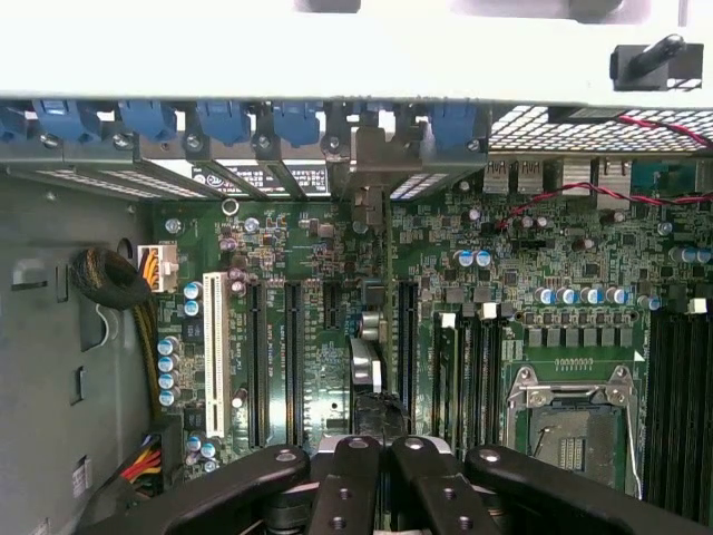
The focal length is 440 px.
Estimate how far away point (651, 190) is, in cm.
23.9
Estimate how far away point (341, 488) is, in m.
0.086
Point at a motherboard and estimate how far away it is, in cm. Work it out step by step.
Pixel: (496, 314)
Edge pixels: (159, 319), (658, 338)
Apparent size = sqrt((658 - 159)**2 + (338 - 319)**2) = 499 px
Actual size ~ 27.6 cm
Distance from the camera = focal length * actual size / apparent size = 440 * 27.6 / 499 = 24.3 cm
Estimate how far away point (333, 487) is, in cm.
8.6
